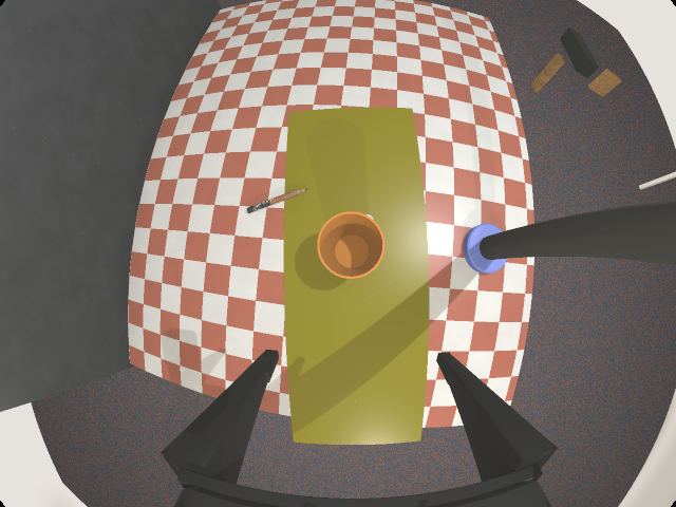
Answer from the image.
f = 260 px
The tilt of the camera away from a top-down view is 6 degrees.
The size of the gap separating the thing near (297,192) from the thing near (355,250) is 10.2 cm.
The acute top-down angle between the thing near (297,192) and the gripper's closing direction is 19 degrees.
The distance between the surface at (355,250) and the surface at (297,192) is 14.4 cm.
